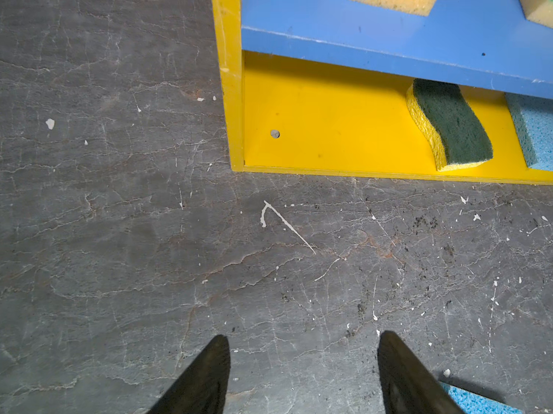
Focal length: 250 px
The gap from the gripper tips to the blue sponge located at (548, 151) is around 41.4 cm.
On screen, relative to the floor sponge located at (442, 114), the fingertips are lower.
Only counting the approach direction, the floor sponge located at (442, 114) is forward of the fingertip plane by 24.4 cm.
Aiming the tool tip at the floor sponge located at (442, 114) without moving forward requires 16.0 cm right and 5.3 cm up.
